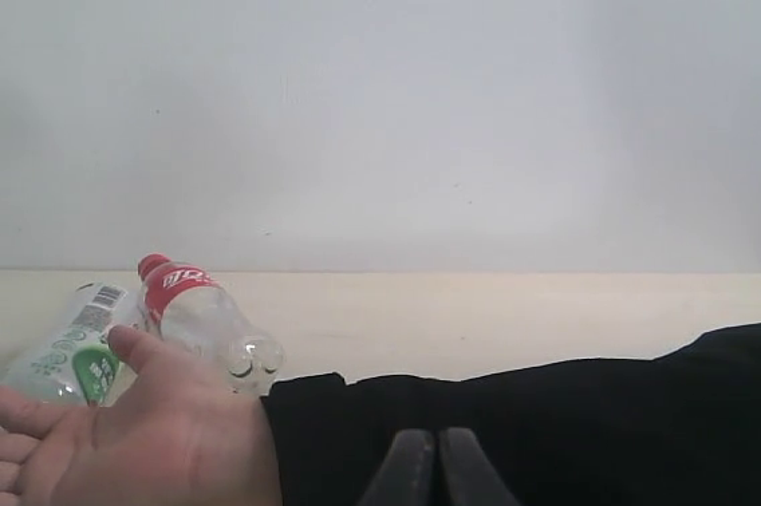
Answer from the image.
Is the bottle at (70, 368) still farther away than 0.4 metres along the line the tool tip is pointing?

no

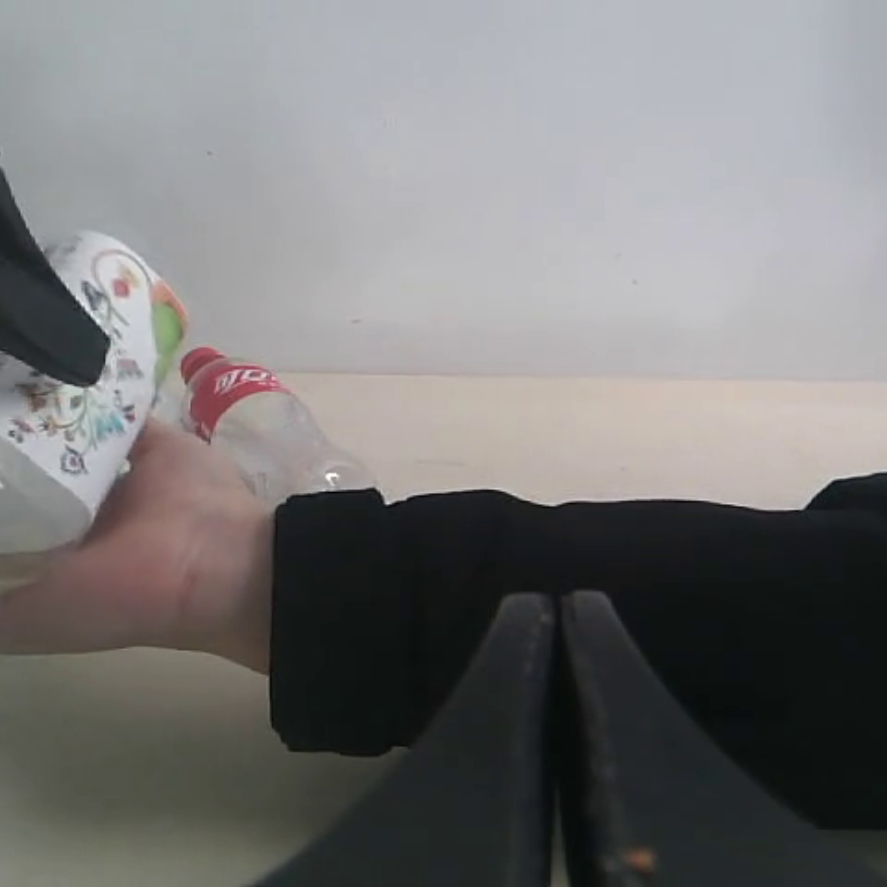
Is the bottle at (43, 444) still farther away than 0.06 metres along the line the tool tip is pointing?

yes

